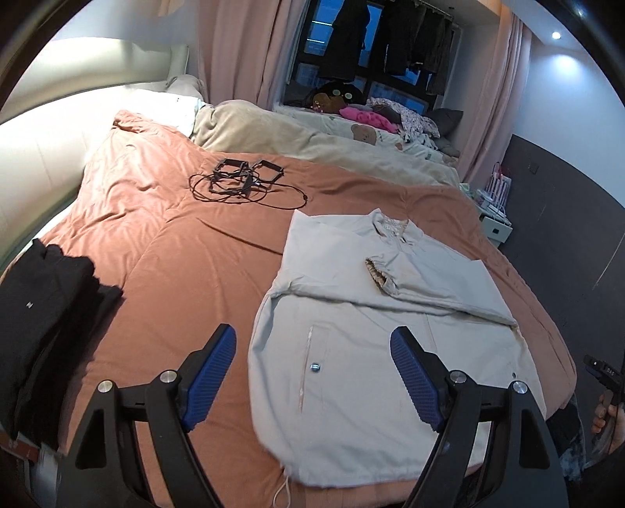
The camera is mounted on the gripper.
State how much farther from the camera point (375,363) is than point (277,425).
Approx. 4.1 in.

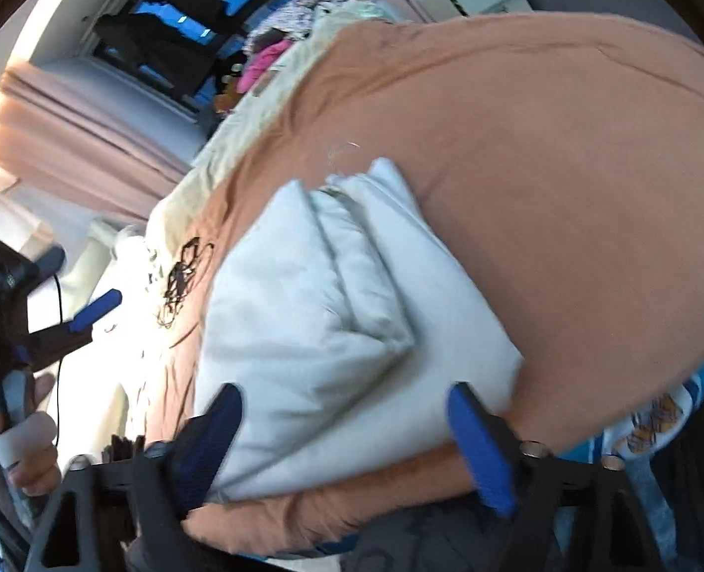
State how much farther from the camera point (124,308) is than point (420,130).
Approx. 29.4 in.

